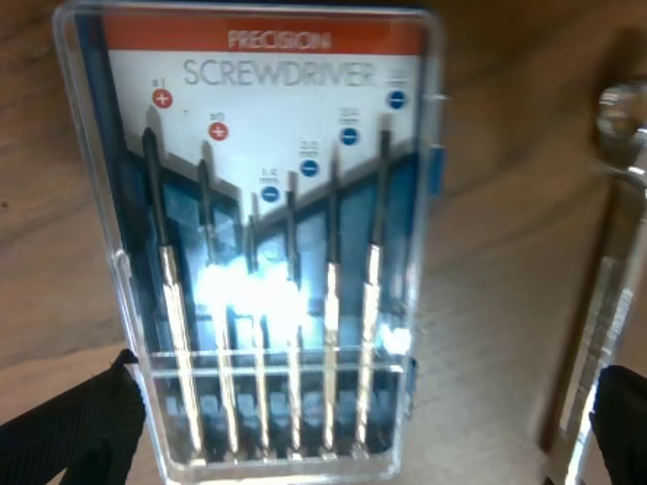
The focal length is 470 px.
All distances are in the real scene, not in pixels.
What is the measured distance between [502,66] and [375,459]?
0.122m

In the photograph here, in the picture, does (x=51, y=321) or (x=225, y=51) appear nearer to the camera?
(x=225, y=51)

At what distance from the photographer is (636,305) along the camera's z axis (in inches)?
5.44

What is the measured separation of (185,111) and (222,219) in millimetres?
26

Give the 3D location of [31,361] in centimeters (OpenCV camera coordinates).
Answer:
(-8.3, 3.4, 14.2)

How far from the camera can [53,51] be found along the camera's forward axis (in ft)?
0.338

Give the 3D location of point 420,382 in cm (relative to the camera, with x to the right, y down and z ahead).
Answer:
(3.1, 4.5, 15.0)

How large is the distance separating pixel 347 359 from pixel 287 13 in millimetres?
89

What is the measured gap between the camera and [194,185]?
112mm

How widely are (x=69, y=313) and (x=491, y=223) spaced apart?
0.384 ft

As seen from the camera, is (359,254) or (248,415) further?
(248,415)

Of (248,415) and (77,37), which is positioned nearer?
(77,37)

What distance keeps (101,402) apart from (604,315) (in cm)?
13.7

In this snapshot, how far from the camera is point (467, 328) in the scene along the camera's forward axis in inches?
5.52

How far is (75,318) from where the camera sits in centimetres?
13.5

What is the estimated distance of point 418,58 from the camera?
0.101 metres

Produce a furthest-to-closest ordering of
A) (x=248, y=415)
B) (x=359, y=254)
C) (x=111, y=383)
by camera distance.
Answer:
(x=248, y=415), (x=359, y=254), (x=111, y=383)

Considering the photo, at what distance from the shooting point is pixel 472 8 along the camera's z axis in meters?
0.099

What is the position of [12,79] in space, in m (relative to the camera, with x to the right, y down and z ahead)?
(-0.066, -0.035, 0.105)

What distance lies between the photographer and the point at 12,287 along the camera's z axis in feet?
0.425

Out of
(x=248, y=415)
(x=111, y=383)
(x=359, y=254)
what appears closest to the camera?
(x=111, y=383)

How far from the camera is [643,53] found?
0.103 meters

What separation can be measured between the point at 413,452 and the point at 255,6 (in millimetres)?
147
